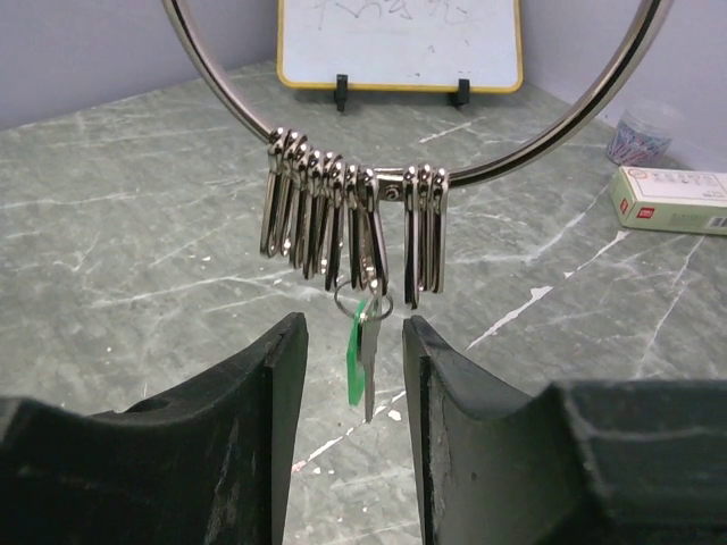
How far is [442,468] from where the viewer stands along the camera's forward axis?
0.08 metres

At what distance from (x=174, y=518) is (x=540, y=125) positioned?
574mm

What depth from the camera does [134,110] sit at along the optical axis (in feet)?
1.74

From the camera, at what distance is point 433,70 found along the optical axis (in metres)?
0.54

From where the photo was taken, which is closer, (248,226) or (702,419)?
(702,419)

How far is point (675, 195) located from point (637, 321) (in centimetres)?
13.7

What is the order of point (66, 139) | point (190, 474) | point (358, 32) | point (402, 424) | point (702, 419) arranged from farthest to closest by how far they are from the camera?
point (358, 32) → point (66, 139) → point (402, 424) → point (190, 474) → point (702, 419)

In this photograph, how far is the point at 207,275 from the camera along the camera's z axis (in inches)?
14.42

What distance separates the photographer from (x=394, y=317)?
0.35 m

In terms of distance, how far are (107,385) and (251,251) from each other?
148mm

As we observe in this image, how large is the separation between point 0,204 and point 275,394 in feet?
1.51

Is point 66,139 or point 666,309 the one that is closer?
point 666,309

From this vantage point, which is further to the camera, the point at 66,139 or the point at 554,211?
the point at 66,139

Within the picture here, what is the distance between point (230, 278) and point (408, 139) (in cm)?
26.6

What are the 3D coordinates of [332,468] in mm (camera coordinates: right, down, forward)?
(-24, 121, 270)

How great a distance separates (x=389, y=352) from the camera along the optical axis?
325mm

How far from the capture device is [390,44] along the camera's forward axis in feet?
1.79

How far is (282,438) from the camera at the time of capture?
111 millimetres

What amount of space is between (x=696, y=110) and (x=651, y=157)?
3.27 inches

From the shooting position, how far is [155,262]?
1.223 ft

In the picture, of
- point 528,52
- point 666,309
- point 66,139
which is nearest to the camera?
point 666,309

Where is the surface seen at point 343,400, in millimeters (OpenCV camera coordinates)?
(-19, 88, 300)

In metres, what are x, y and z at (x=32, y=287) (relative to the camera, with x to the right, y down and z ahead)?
(-0.270, 0.015, 0.352)
